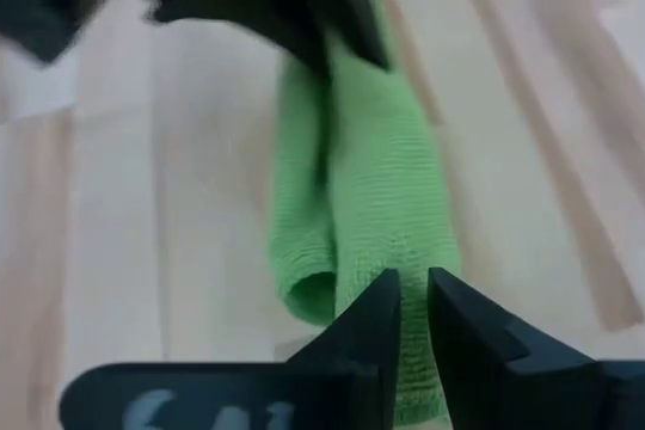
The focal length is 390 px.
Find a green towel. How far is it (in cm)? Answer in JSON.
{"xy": [361, 207], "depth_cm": 11.8}
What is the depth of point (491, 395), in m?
0.06
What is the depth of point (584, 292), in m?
0.14
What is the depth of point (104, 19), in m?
0.22
